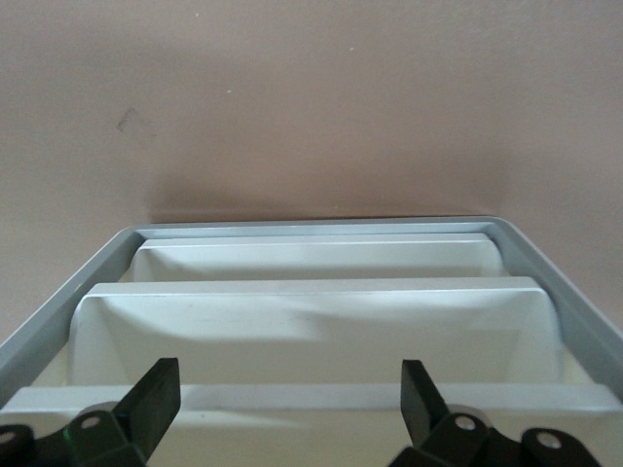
- Estimate how far from the lens the top drawer seen at (292, 398) is. Answer in centimetres.
- approximately 15.0 centimetres
